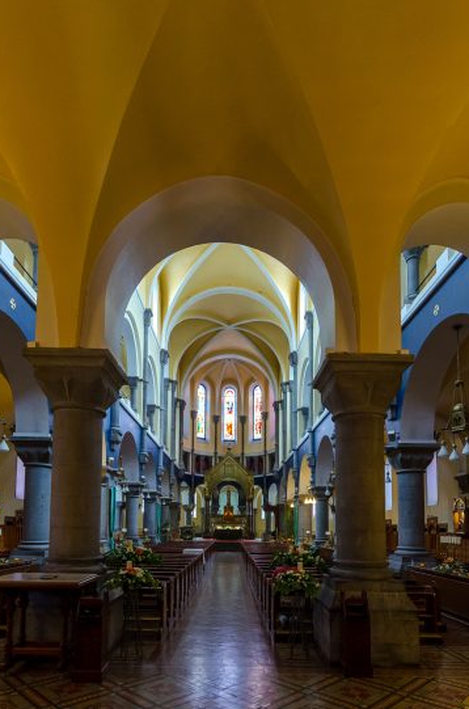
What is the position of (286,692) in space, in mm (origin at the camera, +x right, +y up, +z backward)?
(529, -3454, -7097)

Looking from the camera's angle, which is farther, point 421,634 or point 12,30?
point 421,634

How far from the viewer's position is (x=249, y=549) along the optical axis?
25179mm

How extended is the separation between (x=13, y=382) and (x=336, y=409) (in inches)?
349

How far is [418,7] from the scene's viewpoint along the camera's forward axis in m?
7.29

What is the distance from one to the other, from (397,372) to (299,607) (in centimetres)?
340

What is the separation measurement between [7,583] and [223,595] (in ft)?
30.6

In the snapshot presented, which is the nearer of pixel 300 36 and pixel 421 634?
pixel 300 36

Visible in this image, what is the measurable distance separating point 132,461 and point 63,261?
682 inches

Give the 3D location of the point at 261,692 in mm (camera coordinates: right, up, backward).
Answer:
(275, -3456, -7097)

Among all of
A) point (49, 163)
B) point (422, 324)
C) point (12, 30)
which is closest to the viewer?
point (12, 30)

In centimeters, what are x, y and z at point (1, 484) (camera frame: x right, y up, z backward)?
(-868, -484, -2589)

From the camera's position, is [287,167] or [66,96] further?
[287,167]

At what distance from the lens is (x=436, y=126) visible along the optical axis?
843 cm

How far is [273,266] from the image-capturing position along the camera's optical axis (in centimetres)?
2690

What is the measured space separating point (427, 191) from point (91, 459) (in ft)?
18.7

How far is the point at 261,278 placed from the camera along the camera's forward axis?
93.7 ft

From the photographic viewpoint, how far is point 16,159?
8.83m

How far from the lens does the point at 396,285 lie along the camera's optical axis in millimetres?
9617

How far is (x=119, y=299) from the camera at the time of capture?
10.9m

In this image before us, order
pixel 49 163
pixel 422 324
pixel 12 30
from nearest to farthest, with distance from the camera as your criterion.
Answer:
pixel 12 30 < pixel 49 163 < pixel 422 324

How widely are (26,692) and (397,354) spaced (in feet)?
19.3

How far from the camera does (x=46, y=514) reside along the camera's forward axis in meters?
15.3
